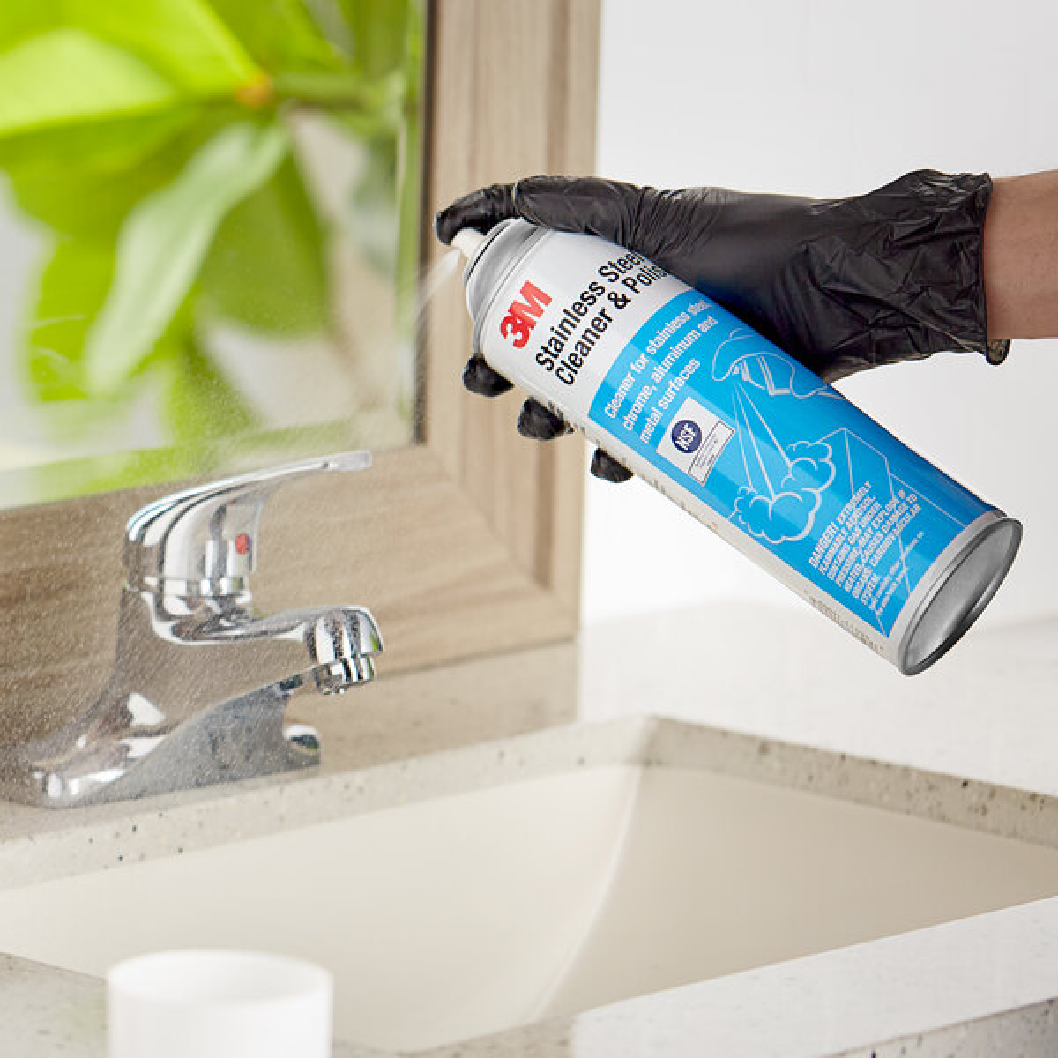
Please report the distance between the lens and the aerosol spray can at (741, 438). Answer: approximately 99.6 cm
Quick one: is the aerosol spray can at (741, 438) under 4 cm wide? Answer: no
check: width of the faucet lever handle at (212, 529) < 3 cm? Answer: no
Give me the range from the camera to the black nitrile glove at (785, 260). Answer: approximately 106.3 cm
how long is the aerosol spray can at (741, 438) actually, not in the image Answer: approximately 23.3 cm
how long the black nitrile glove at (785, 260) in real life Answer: approximately 21.2 cm
